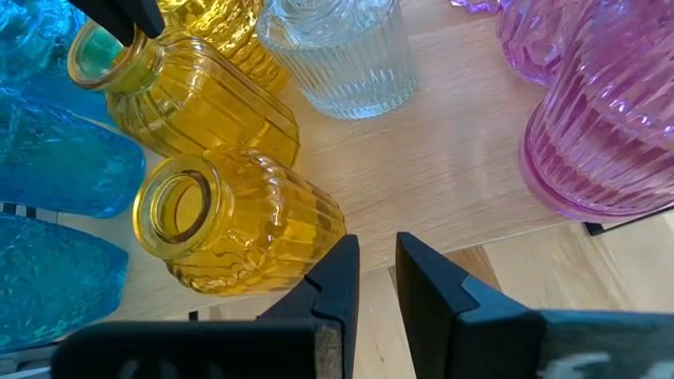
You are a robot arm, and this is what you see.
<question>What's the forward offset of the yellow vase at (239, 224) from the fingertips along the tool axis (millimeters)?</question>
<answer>10</answer>
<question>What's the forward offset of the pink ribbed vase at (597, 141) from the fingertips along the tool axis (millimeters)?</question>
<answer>7</answer>
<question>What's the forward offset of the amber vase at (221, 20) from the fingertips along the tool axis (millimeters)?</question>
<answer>94</answer>
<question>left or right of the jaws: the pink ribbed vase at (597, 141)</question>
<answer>right</answer>
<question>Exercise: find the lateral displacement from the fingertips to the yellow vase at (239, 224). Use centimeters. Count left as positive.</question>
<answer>4.6</answer>
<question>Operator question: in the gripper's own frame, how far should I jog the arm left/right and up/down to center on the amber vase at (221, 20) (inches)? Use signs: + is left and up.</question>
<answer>(2.8, 3.0)</answer>
